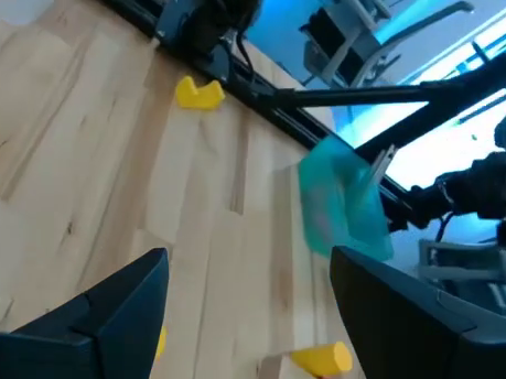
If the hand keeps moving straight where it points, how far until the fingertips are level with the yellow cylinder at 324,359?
About 19.3 cm
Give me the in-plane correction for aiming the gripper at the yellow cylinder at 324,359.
Right: 10.1 cm, down: 22.3 cm
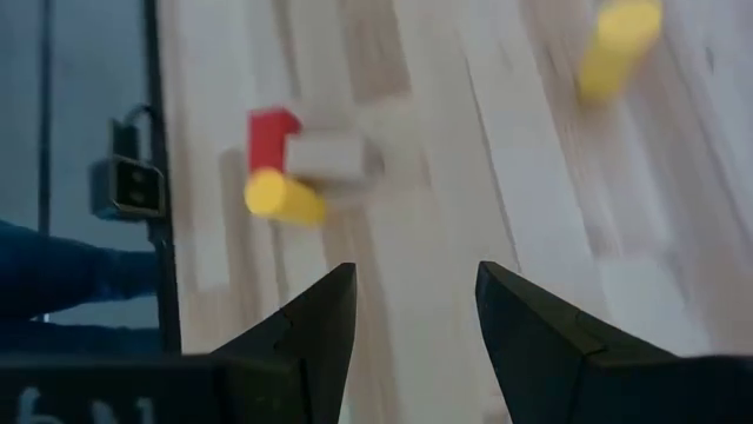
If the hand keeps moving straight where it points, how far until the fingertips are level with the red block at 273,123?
About 19.3 cm
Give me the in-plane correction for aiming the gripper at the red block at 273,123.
Left: 9.0 cm, up: 2.1 cm
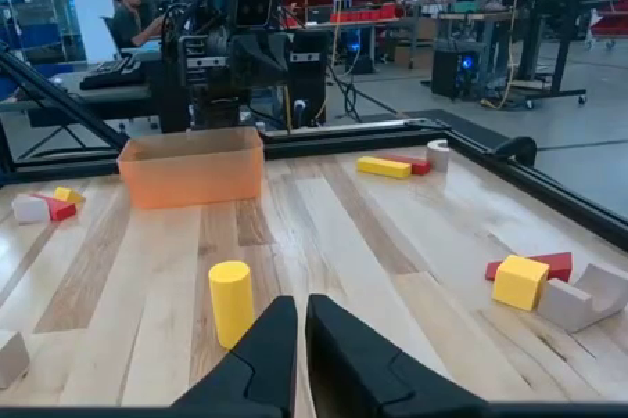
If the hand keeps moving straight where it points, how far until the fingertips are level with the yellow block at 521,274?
About 22.0 cm
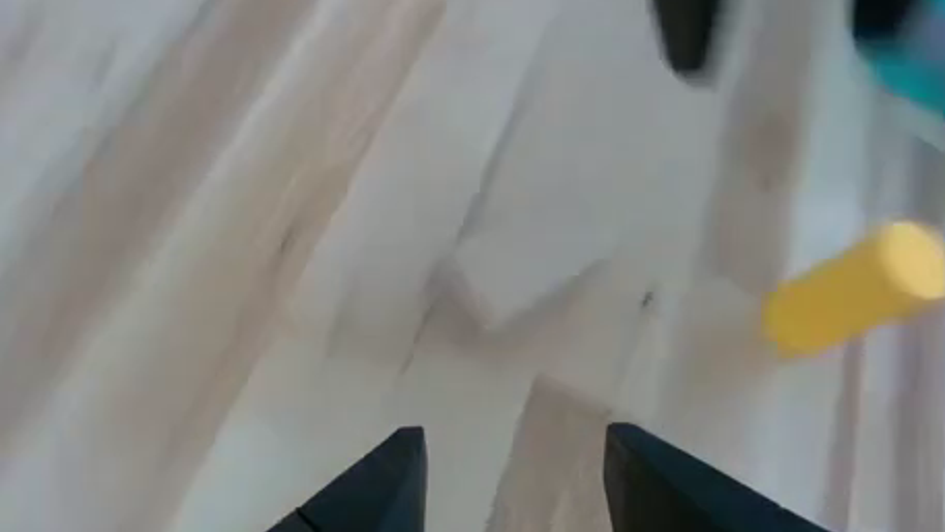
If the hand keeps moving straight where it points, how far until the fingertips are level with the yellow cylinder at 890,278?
About 11.7 cm
